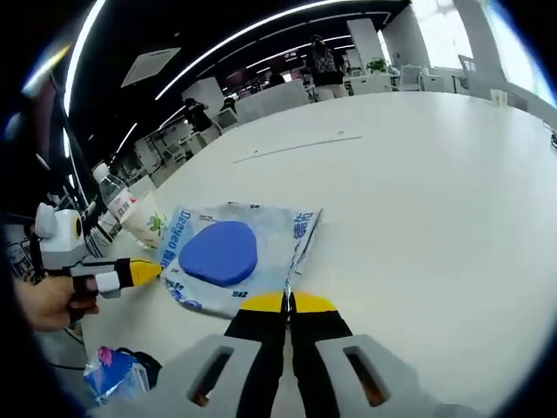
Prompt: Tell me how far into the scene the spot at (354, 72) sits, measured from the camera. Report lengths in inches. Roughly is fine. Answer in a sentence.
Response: The picture puts the spot at (354, 72) at a depth of 128 inches.

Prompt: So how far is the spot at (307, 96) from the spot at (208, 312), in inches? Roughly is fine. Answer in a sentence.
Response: In the real scene, the spot at (307, 96) and the spot at (208, 312) are separated by 42 inches, point to point.

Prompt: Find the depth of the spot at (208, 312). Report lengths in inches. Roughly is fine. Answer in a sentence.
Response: From where the picture was taken, the spot at (208, 312) is about 5 inches away.

